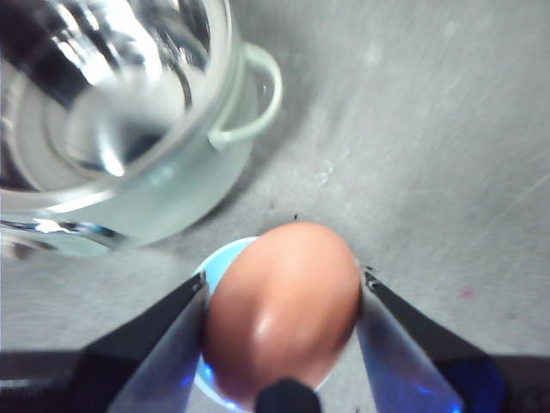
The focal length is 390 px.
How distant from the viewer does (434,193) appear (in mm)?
354

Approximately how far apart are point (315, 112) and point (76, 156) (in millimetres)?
223

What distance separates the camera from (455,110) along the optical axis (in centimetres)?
37.3

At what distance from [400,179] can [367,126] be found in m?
0.061

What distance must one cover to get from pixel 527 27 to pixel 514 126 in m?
0.113

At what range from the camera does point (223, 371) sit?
0.340ft

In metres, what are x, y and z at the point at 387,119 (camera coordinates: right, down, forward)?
(0.102, -0.083, 0.375)

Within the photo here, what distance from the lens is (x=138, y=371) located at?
82mm

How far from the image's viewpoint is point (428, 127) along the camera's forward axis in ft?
1.215

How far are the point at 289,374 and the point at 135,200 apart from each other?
0.594 ft

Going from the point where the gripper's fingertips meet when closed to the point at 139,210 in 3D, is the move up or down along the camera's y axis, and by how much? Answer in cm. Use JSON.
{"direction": "up", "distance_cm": 2.2}

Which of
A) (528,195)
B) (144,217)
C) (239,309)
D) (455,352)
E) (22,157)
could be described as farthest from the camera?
(528,195)

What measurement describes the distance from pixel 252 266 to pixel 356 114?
11.72 inches

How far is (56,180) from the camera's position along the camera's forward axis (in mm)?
326

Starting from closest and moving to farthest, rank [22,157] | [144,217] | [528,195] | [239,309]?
[239,309], [144,217], [22,157], [528,195]

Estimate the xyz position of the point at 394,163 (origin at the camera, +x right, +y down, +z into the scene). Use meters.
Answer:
(0.106, -0.039, 0.363)

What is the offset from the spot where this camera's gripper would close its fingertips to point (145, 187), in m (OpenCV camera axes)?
(-0.084, -0.037, 0.106)

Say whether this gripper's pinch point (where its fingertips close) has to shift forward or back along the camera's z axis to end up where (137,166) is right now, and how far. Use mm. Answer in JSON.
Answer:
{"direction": "forward", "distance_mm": 97}

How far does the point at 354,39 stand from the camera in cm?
40.1

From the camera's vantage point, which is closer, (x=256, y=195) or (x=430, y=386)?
(x=430, y=386)

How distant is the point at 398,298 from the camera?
109 millimetres

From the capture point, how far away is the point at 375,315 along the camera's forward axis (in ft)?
0.363

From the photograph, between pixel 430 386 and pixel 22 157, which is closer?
pixel 430 386

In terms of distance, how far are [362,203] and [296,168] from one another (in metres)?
0.069

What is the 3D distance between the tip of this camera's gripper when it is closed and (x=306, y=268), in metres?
0.026

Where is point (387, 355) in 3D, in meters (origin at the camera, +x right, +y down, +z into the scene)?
(0.028, 0.040, 0.104)

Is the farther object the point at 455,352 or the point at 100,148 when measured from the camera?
the point at 100,148
